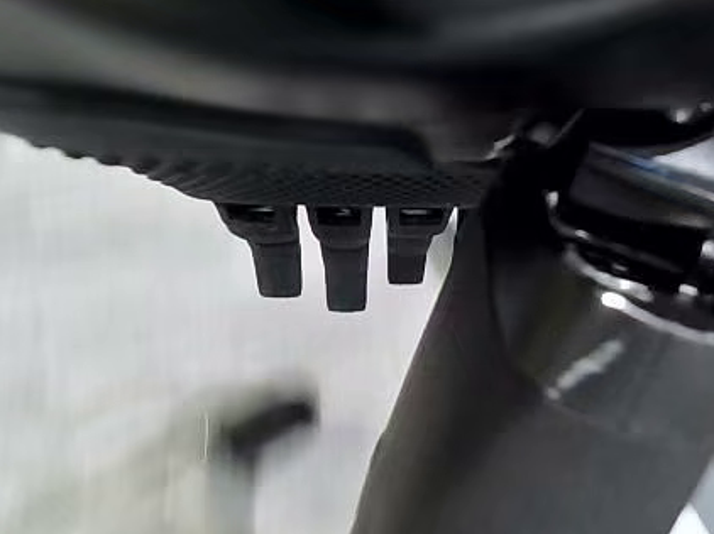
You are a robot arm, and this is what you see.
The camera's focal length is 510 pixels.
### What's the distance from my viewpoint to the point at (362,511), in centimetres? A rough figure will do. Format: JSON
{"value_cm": 9}

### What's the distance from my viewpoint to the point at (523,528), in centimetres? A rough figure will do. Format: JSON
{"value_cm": 6}

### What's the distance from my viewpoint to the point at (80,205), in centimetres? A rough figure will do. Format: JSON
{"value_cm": 62}

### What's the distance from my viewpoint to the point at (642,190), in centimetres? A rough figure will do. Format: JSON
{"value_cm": 6}

